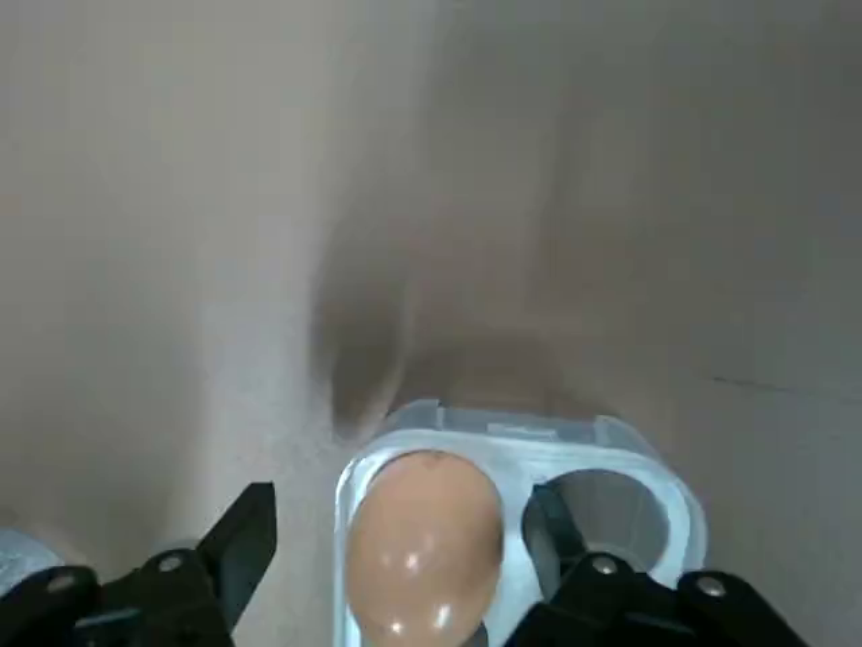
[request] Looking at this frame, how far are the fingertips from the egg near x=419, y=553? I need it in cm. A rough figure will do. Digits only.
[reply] 3
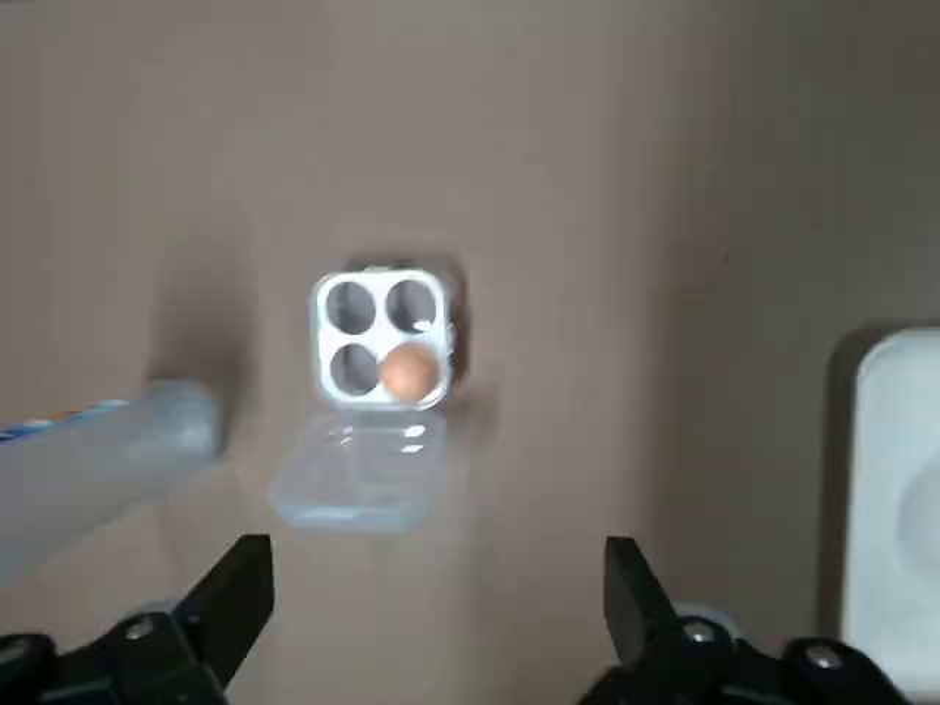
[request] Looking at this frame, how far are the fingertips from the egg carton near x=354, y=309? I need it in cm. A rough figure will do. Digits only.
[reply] 30
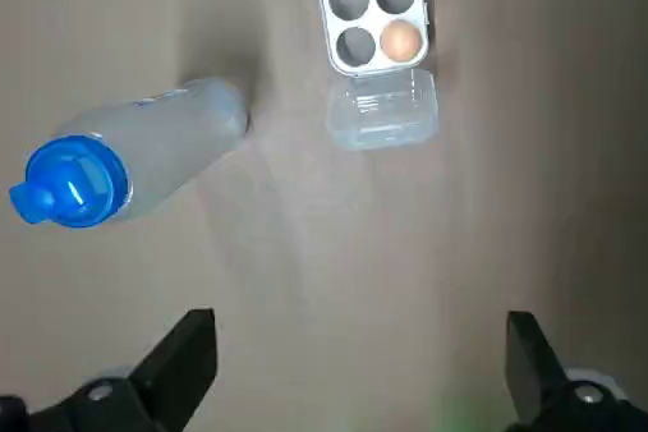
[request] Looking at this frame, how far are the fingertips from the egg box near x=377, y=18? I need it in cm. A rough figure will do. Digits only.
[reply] 39
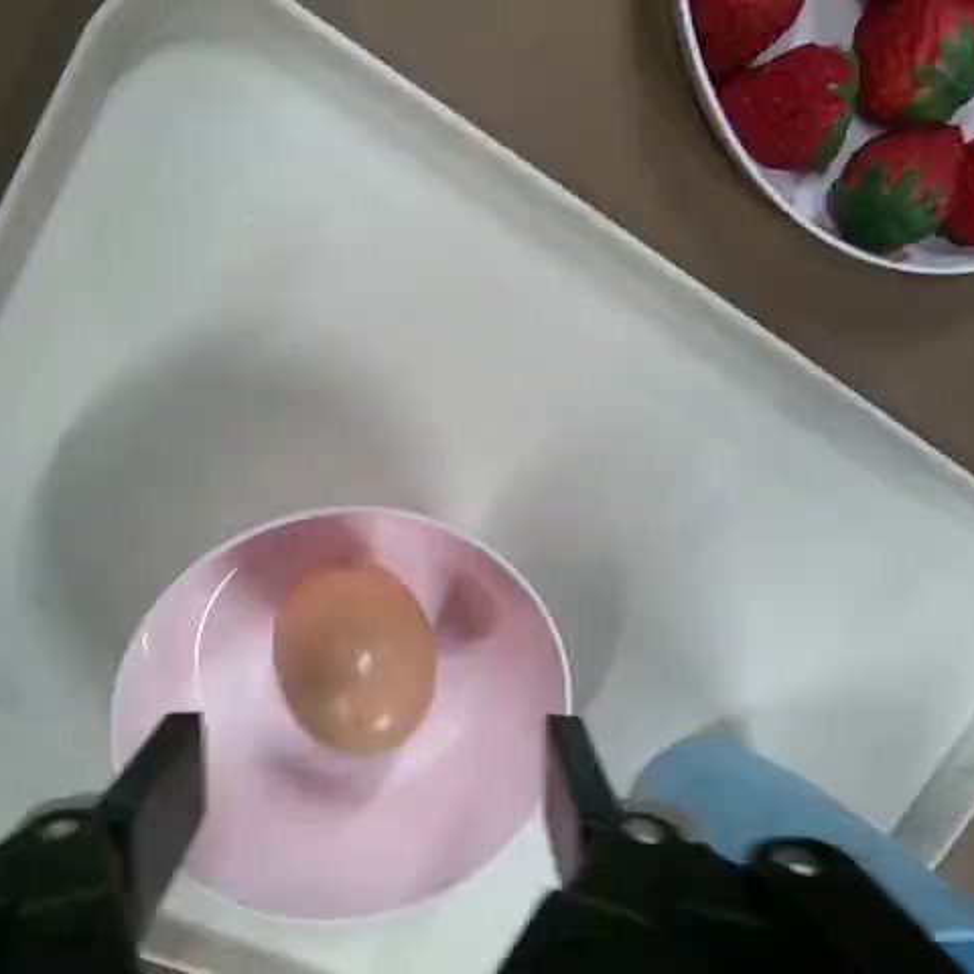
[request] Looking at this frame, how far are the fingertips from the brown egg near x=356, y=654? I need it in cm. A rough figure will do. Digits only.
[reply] 4
